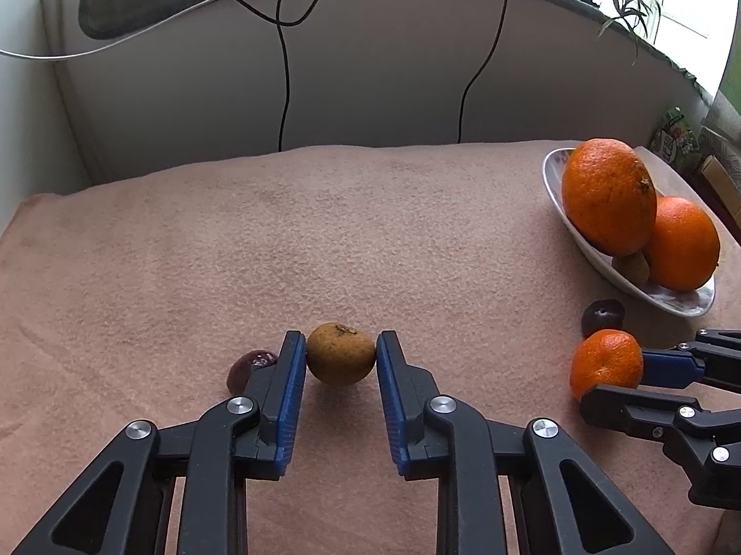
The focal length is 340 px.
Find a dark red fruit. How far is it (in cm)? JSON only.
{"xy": [232, 381], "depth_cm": 12.2}
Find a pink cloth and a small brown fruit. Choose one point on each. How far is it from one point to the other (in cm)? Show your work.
Pink cloth: at (116, 301), depth ~ 15.3 cm
Small brown fruit: at (340, 356), depth ~ 11.7 cm
Offset in the image plane ~ 12.1 cm
Depth offset = 15.3 - 11.7 = 3.6 cm
Distance = sqrt(offset in the image plane**2 + depth offset**2) = sqrt(12.1**2 + 3.6**2) = 12.6 cm
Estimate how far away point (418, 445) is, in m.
0.07
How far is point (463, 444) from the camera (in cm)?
6.4
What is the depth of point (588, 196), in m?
0.14
